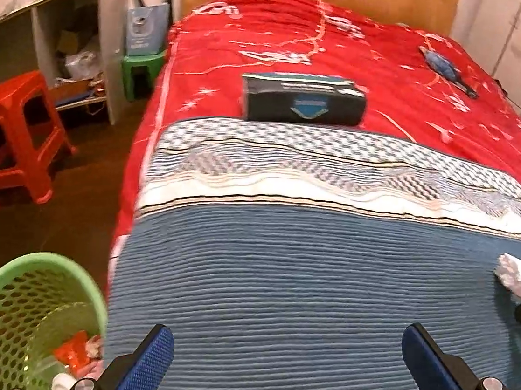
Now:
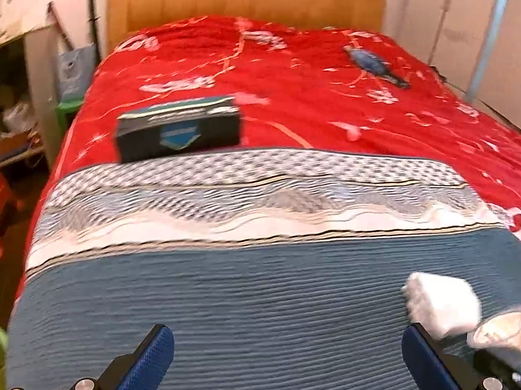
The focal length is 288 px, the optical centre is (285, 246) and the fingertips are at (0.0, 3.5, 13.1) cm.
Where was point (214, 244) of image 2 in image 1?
[360, 211]
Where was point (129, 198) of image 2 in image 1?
[267, 154]
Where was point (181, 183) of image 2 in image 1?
[314, 150]
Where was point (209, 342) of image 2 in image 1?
[369, 293]
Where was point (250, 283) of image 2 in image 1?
[396, 248]
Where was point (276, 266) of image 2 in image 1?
[413, 238]
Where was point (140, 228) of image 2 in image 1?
[288, 184]
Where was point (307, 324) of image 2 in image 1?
[437, 288]
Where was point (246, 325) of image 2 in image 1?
[397, 282]
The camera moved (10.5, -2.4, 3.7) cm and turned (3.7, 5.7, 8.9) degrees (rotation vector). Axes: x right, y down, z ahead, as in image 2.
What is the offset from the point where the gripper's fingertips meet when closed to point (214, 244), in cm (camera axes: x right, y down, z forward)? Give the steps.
Match in image 1: (360, 211)
Lens distortion: small
With the camera's turn undone = (360, 211) rotated by (-3.7, -5.7, -8.9) degrees = (325, 222)
Shift in x = 325 - 214 = 111 px
Pixels from centre = 325 - 285 = 40 px
Depth = (focal length * move right - pixels from centre * move ahead) / shift = (288 * 10.5 - 40 * 3.7) / 111 = (3024 - 148) / 111 = 2876 / 111 = 25.9 cm
Right of the camera = (x - centre x) * depth / focal length = (214 - 285) * 25.9 / 288 = -6.4 cm
Down from the camera = (y - centre y) * depth / focal length = (244 - 246) * 25.9 / 288 = -0.2 cm
Offset = (right, down, depth) - fingertips = (-6.4, -0.2, 25.9) - (0.0, 3.5, 13.1) = (-6.4, -3.7, 12.8) cm
Between the fingers? no
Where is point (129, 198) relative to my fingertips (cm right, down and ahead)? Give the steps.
Match in image 1: (267, 154)
Lens distortion: too large to triangulate
Depth ~ 27.9 cm
Right of the camera ~ -17.1 cm
Down from the camera ~ -5.2 cm
Offset = (right, down, depth) - fingertips = (-17.1, -5.2, 27.9) - (0.0, 3.5, 13.1) = (-17.1, -8.7, 14.8) cm
Between the fingers? no
